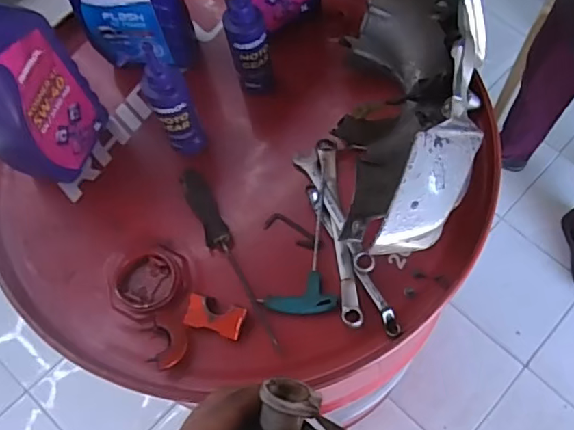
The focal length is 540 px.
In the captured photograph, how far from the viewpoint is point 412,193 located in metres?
0.47

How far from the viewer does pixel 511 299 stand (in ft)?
4.66

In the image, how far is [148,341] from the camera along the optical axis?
559mm

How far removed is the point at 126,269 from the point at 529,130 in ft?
3.80

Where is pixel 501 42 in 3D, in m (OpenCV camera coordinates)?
(0.855, -0.675, 2.074)

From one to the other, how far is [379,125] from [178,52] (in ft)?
0.83

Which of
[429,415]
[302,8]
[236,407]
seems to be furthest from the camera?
[429,415]

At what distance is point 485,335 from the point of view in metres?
1.39

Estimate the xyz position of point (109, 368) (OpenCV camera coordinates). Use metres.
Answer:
(-0.170, 0.152, 0.543)

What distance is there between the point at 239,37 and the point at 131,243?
0.817ft

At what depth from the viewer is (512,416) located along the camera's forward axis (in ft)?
4.27

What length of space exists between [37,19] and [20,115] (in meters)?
0.09

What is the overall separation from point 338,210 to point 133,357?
258 millimetres

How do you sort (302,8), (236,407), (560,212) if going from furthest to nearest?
1. (560,212)
2. (302,8)
3. (236,407)

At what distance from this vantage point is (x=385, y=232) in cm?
45.3

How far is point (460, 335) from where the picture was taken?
139.1 centimetres

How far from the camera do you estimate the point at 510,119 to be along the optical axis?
1392 millimetres

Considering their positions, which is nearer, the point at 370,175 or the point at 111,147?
the point at 370,175

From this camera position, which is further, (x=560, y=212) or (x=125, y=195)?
(x=560, y=212)

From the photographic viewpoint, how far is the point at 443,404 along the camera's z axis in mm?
1322

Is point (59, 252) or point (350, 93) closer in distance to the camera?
point (59, 252)

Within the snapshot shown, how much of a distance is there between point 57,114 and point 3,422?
1246mm

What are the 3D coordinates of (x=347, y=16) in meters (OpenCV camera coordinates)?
(0.083, -0.251, 0.702)
